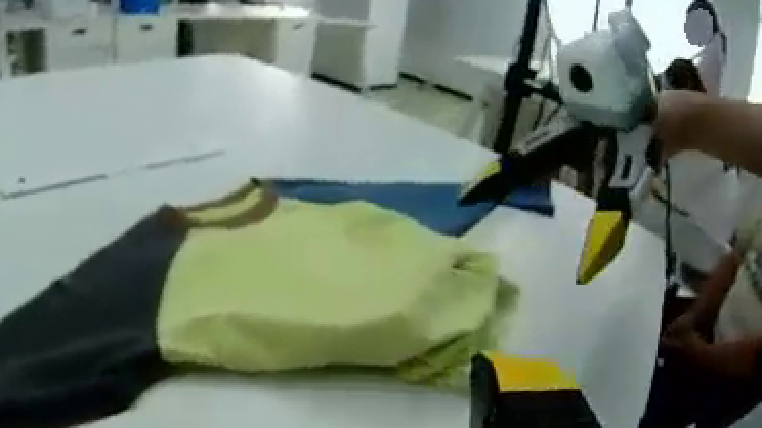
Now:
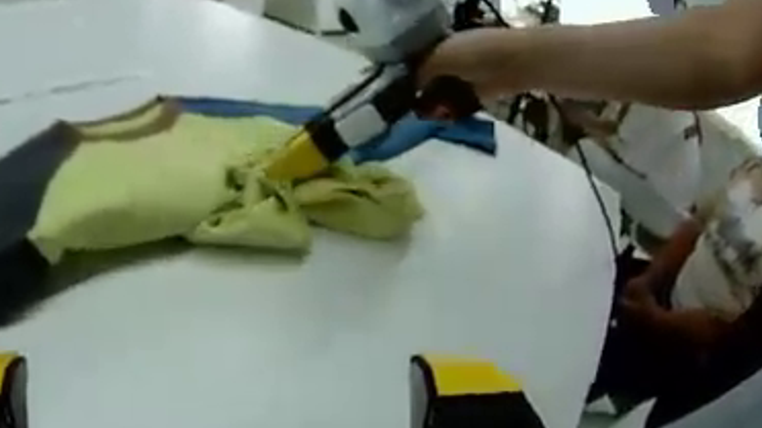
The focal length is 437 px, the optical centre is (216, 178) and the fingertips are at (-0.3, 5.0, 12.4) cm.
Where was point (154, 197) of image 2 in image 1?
[269, 290]
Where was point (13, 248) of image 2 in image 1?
[136, 339]
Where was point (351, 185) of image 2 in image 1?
[439, 264]
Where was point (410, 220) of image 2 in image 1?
[490, 293]
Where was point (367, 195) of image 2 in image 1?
[454, 273]
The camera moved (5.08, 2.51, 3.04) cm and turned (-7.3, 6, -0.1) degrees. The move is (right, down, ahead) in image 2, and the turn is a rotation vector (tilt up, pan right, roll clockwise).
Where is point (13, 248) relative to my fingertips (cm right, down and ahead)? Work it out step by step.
Same point in image 1: (136, 339)
Lens distortion: too large to triangulate
Depth ≈ 23.2 cm
Right of the camera ≈ -11.8 cm
Down from the camera ≈ 4.1 cm
Offset = (right, down, depth) − fingertips = (-11.8, 4.1, 23.2) − (-0.3, 5.0, 12.4) = (-11.5, -0.9, 10.8) cm
Between the fingers? no
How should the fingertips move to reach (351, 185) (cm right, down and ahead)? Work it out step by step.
Same point in image 1: (439, 264)
Lens distortion: too large to triangulate
Depth ≈ 31.1 cm
Right of the camera ≈ 9.9 cm
Down from the camera ≈ 0.5 cm
Offset = (right, down, depth) − fingertips = (9.9, 0.5, 31.1) − (-0.3, 5.0, 12.4) = (10.2, -4.5, 18.7) cm
Between the fingers? no
